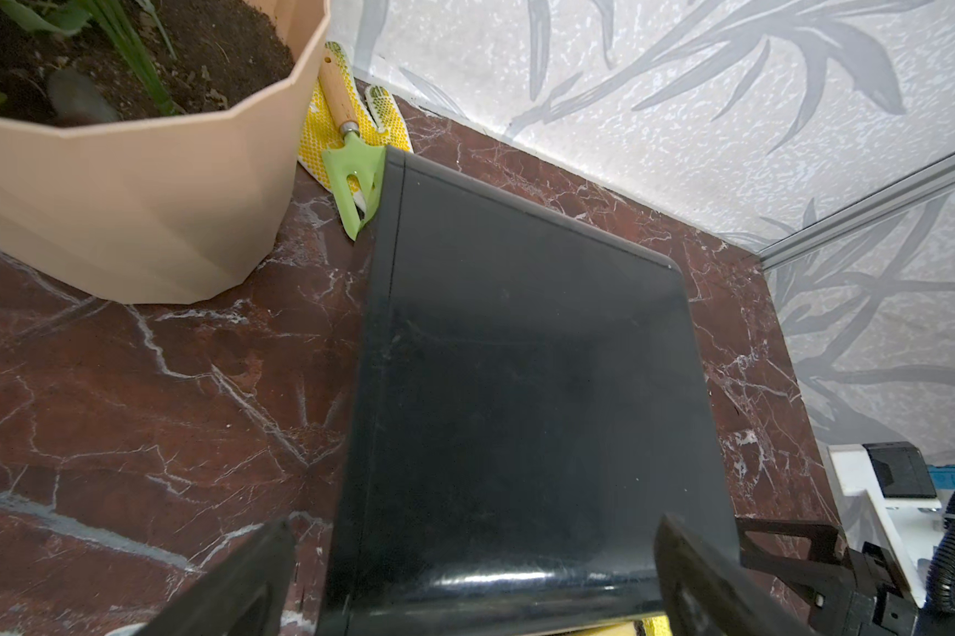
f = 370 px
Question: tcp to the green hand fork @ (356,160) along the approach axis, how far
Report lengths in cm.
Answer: 32.2 cm

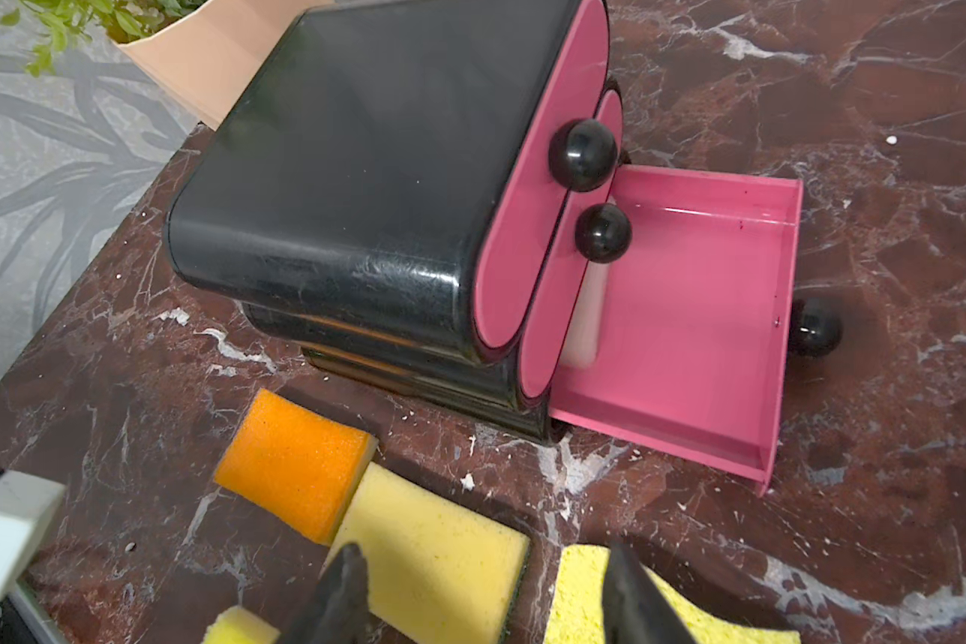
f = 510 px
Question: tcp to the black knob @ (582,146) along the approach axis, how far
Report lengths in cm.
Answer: 15.6 cm

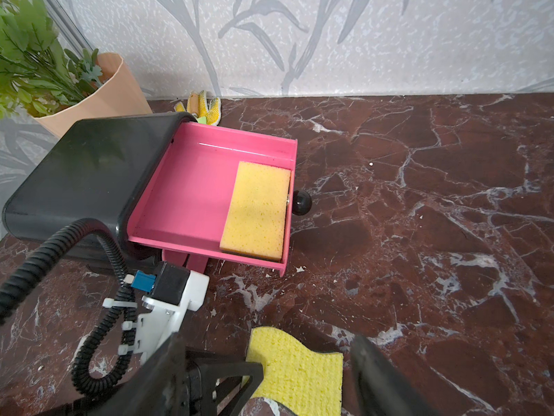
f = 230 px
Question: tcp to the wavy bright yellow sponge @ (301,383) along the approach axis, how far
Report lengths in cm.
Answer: 9.1 cm

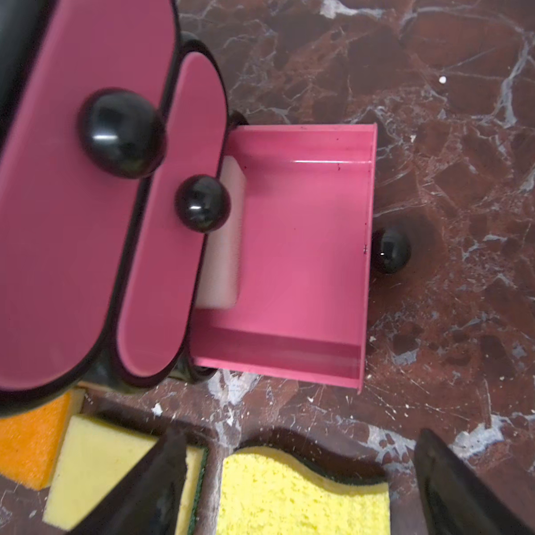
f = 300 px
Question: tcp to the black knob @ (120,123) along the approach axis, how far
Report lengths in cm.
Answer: 5.5 cm

